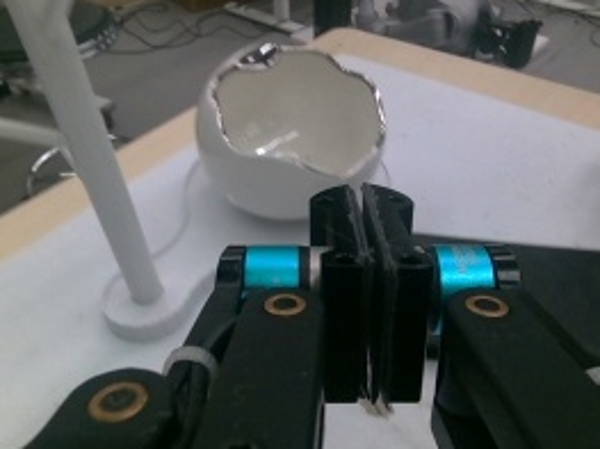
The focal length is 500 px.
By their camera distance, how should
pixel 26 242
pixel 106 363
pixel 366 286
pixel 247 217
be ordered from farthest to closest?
pixel 26 242
pixel 247 217
pixel 106 363
pixel 366 286

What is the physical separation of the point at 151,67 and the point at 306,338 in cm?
214.9

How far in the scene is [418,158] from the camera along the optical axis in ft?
1.458

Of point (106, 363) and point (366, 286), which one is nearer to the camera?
point (366, 286)

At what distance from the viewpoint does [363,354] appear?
0.291ft

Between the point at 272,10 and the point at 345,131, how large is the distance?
2.244 m

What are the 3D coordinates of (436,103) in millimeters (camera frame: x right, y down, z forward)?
(144, -127, 515)

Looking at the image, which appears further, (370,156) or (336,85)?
(336,85)

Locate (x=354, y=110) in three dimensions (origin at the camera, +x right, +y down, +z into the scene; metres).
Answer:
(0.041, -0.086, 0.372)

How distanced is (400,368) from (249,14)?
8.187ft

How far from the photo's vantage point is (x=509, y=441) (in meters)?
0.055

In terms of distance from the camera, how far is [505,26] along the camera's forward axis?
176.5 cm

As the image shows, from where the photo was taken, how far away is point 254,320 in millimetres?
72

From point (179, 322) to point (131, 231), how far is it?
0.231 ft

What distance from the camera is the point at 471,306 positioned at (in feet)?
0.244

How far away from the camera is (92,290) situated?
0.345 metres

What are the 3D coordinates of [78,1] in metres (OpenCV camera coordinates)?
(-0.497, -0.503, 1.120)

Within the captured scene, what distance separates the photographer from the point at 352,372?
8.8 centimetres

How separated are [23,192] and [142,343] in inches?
53.23

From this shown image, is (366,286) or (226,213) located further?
(226,213)

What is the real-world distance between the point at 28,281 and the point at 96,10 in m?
0.914

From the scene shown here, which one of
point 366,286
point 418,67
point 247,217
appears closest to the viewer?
point 366,286

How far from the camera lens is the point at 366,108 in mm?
365
